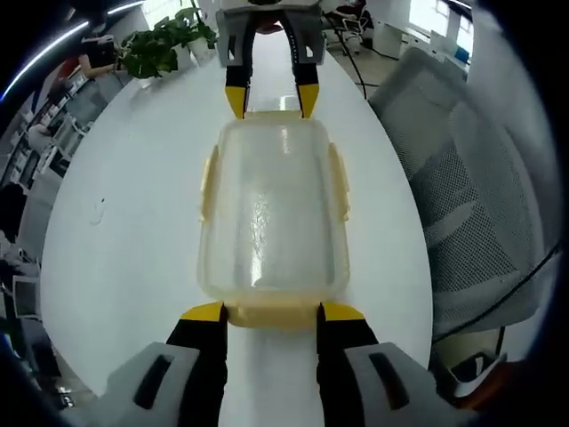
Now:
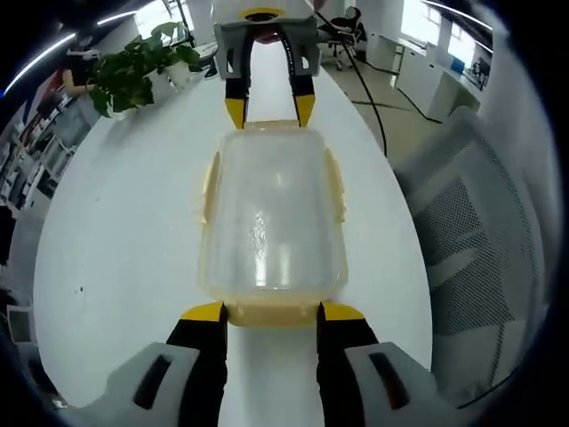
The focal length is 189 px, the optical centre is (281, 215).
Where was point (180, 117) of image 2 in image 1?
[202, 77]
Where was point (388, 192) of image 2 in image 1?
[360, 110]
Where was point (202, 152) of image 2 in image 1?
[221, 93]
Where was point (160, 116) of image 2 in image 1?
[184, 79]
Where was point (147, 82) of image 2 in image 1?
[173, 53]
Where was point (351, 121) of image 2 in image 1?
[336, 74]
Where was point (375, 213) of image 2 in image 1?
[349, 119]
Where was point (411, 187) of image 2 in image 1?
[382, 111]
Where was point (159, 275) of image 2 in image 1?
[180, 162]
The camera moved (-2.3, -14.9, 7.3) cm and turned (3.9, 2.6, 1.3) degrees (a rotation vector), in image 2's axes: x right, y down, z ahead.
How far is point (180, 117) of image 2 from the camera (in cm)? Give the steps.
Match in image 1: (202, 77)
Lens distortion: too large to triangulate
Depth by eye ≈ 37.6 cm
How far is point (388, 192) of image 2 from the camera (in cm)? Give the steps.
Match in image 1: (360, 110)
Lens distortion: too large to triangulate
Depth by eye ≈ 24.4 cm
